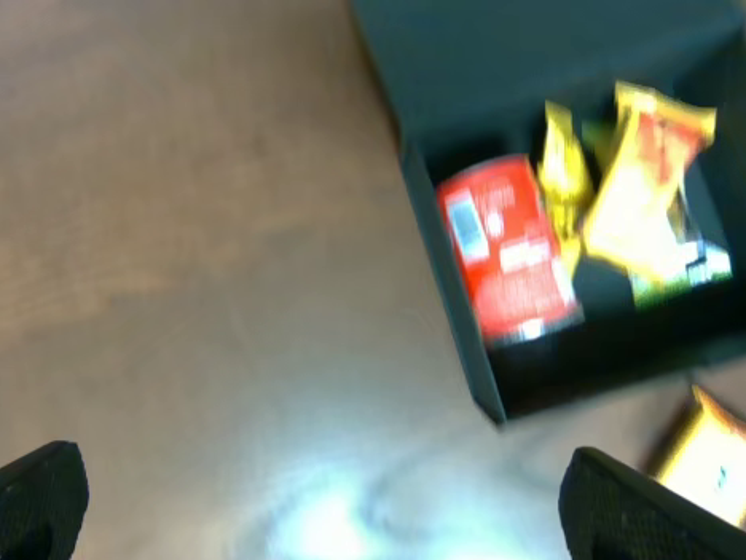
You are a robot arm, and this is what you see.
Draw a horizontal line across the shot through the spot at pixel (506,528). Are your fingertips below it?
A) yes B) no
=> B) no
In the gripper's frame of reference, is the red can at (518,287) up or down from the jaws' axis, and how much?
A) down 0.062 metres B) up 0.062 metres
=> A) down 0.062 metres
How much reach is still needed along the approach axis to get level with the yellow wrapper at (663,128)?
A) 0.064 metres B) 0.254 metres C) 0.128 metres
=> B) 0.254 metres
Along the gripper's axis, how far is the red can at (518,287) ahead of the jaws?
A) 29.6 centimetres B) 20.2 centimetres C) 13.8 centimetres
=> B) 20.2 centimetres
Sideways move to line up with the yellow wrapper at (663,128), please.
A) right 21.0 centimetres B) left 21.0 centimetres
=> A) right 21.0 centimetres
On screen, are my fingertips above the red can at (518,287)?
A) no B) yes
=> A) no
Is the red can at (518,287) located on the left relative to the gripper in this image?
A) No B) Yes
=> A) No
